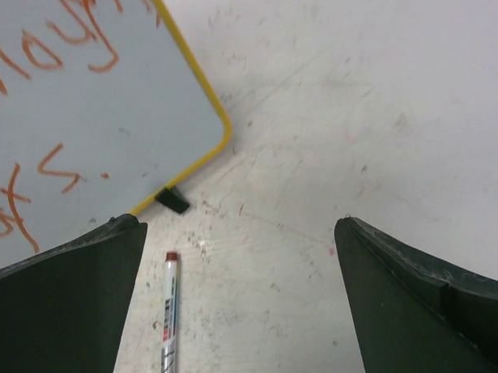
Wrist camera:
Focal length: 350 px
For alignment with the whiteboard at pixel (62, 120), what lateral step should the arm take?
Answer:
110 millimeters to the left
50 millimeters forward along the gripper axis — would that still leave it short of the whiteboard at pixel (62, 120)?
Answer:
yes
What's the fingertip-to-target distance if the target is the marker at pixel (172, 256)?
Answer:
around 155 millimeters
